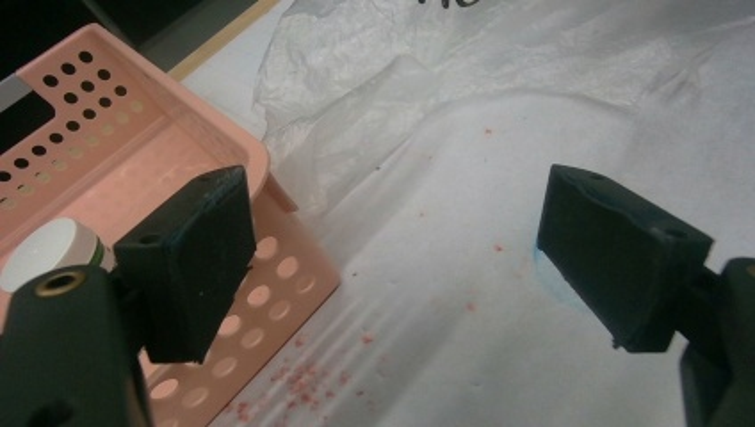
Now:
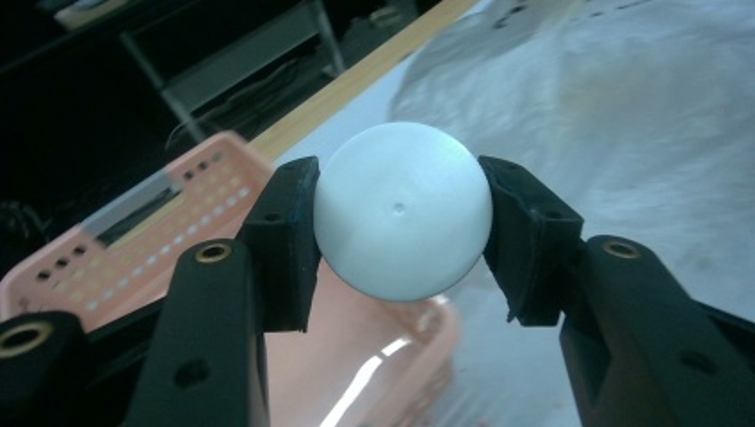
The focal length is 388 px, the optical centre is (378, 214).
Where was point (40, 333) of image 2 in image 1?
on the gripper
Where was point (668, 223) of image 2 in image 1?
[645, 66]
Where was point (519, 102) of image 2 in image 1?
out of view
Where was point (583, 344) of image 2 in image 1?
on the gripper
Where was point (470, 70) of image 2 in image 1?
out of view
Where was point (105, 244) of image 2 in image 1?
out of view
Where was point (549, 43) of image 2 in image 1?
out of view
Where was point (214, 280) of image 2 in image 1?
on the gripper
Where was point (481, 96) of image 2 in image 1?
out of view
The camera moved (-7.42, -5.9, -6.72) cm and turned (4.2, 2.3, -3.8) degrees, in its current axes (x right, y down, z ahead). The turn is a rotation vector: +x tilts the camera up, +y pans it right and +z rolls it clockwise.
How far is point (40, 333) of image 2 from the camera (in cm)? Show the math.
In image 1: it moves with the camera, so can't triangulate
Depth ~ 5.7 cm
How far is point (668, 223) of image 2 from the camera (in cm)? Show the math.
In image 1: (645, 66)
Lens distortion: small
Corrected for the turn = (645, 66) rotated by (-4.2, -2.3, 3.8) degrees = (625, 118)
Parallax in y = 118 - 223 = -105 px
Pixels from centre = 118 - 214 = -96 px
Depth = (focal length * move down - pixels from centre * move ahead) / parallax = (388 * (-5.9) - (-96) * (-6.72)) / (-105) = (-2289.2 - 645.12) / (-105) = -2934.32 / (-105) = 27.9 cm
